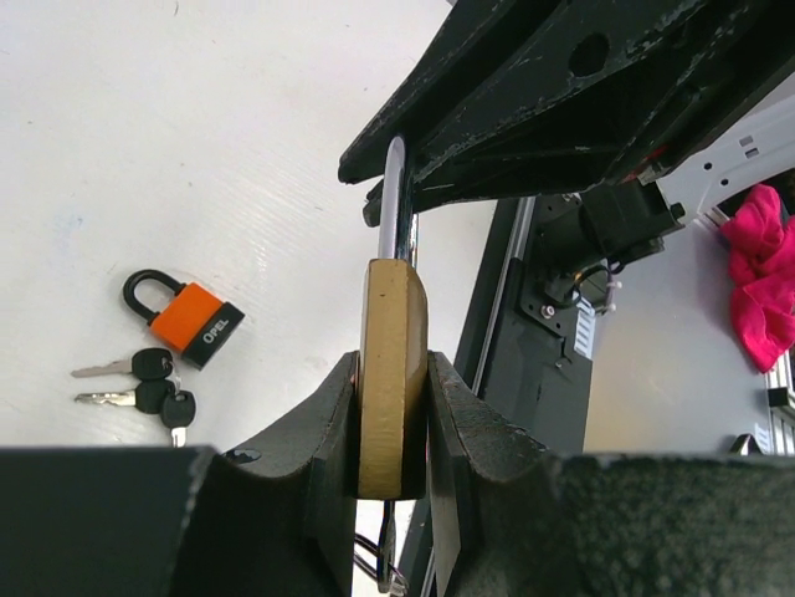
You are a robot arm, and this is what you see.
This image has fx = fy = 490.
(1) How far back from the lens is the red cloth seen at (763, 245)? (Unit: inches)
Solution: Approximately 29.6 in.
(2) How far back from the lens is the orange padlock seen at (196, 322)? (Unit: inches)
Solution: Approximately 12.3 in.
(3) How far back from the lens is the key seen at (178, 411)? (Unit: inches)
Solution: Approximately 11.8 in.
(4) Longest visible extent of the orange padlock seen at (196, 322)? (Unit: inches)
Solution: Around 2.9 in long.
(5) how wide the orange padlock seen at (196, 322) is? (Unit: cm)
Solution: My estimate is 4.2 cm.
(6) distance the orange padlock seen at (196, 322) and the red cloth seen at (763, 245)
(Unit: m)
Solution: It comes to 0.829 m.
